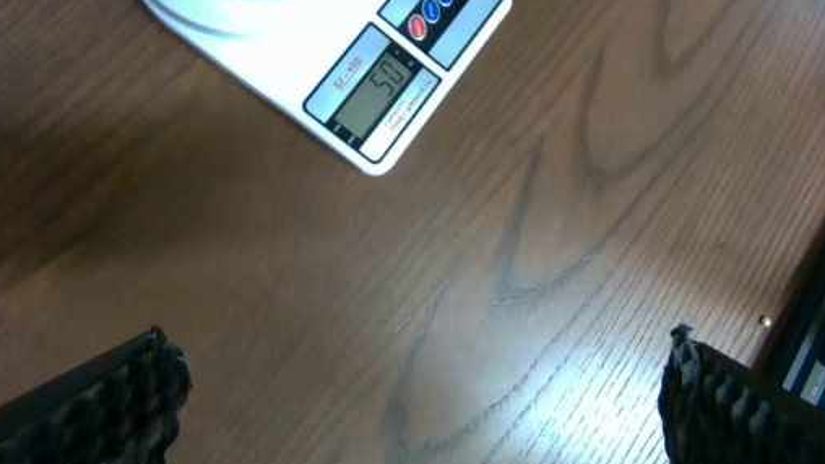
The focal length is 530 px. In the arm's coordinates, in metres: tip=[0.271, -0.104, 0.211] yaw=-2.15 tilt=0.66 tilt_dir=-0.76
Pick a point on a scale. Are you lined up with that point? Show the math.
Scale: pixel (353, 51)
Where the gripper would land if lowered vertically: (374, 311)
Gap right in the image ≈ -0.017 m
Gap up in the image ≈ 0.150 m
Image right, in the arm's axes = (cos(yaw), sin(yaw)) = (cos(-2.15), sin(-2.15)) = (-0.547, -0.837)
Image up, in the arm's axes = (-sin(yaw), cos(yaw)) = (0.837, -0.547)
Move = gap right * image right + gap up * image up = -0.017 * (-0.547, -0.837) + 0.150 * (0.837, -0.547) = (0.135, -0.068) m
Target = tip + move = (0.271, -0.104) + (0.135, -0.068) = (0.406, -0.172) m
Length of the move = sqrt(0.135^2 + (-0.068)^2) = 0.151 m
Lined up (within 0.02 m)? 0.151 >= 0.02, so no
